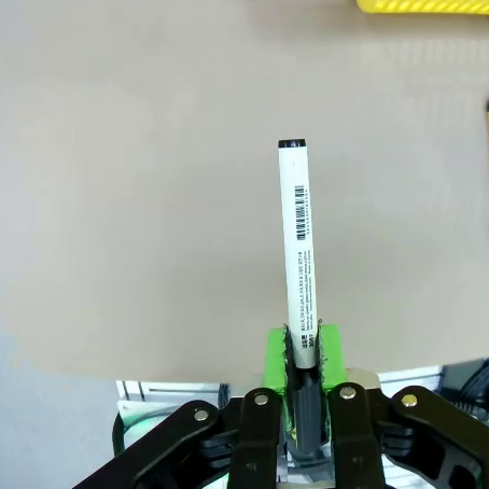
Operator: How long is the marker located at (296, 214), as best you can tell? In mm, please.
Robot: 81 millimeters
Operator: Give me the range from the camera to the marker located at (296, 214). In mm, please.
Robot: 127 millimeters
